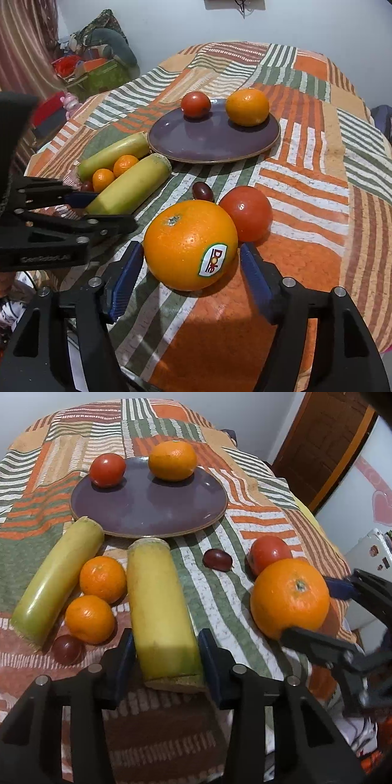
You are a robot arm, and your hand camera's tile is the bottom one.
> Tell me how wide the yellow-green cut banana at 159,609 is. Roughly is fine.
4 centimeters
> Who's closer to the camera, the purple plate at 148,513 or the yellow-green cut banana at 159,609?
The yellow-green cut banana
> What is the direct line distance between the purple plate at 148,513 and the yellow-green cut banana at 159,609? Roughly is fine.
13 centimeters
